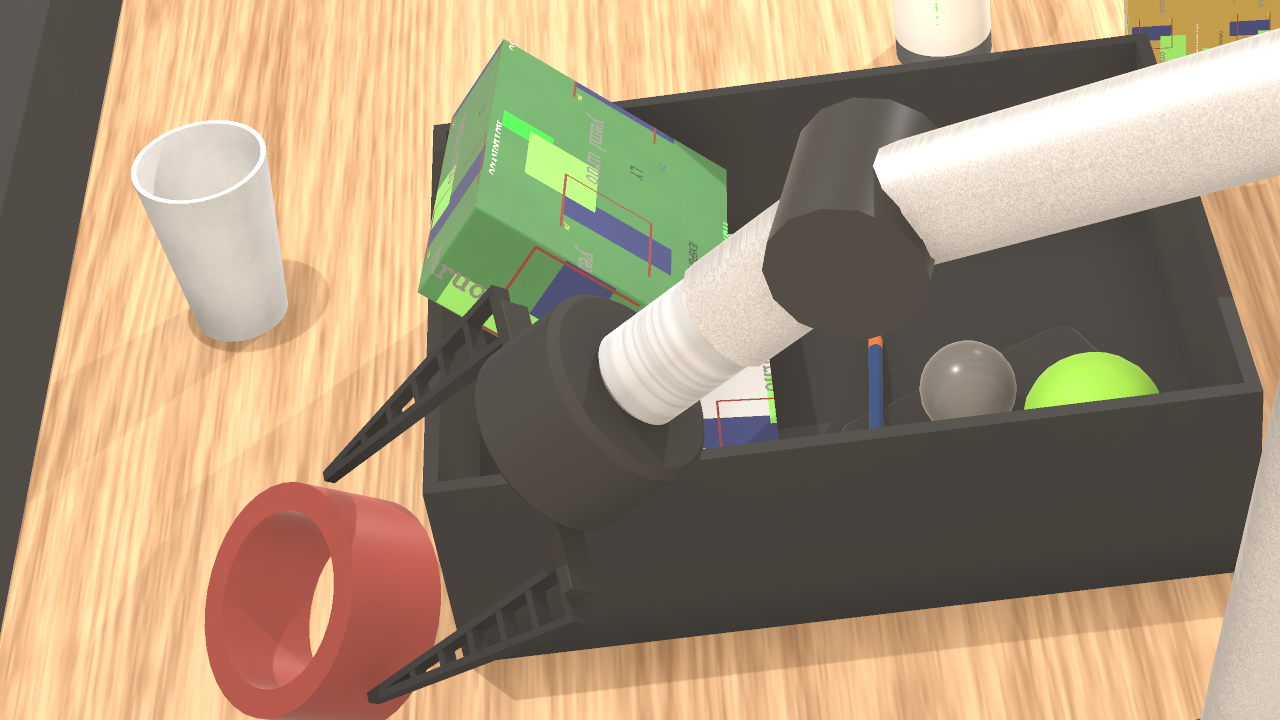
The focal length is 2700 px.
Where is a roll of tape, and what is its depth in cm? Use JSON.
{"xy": [280, 593], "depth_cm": 119.0}
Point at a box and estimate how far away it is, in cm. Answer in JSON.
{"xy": [563, 197], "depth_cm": 136.0}
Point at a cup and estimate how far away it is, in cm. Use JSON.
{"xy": [219, 228], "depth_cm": 152.1}
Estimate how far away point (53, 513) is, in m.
1.494
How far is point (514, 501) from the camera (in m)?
1.296
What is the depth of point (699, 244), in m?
1.411
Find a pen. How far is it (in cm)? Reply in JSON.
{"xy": [875, 383], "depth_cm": 146.0}
